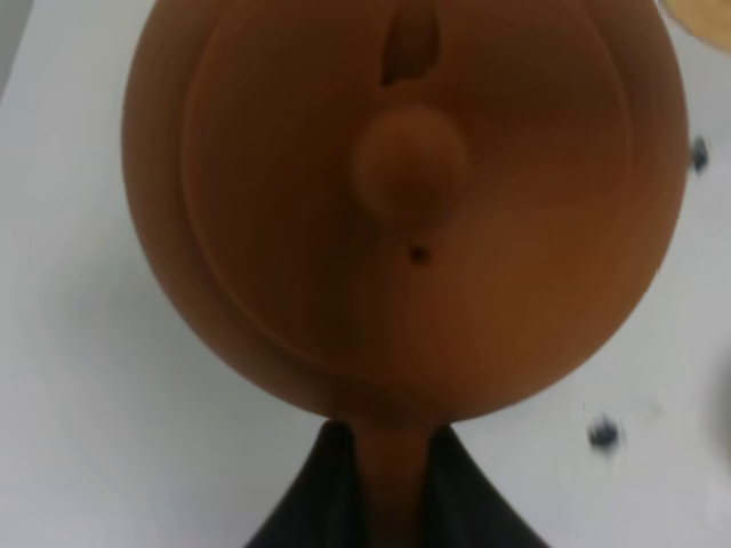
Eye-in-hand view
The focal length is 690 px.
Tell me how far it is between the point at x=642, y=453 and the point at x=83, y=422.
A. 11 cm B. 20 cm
B.
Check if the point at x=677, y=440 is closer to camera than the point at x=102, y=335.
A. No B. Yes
B.
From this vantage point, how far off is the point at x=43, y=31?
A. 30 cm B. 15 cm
A.
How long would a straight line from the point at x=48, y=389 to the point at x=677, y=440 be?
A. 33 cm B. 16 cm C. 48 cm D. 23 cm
D.
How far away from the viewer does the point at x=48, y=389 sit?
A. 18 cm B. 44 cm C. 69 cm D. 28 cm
D.
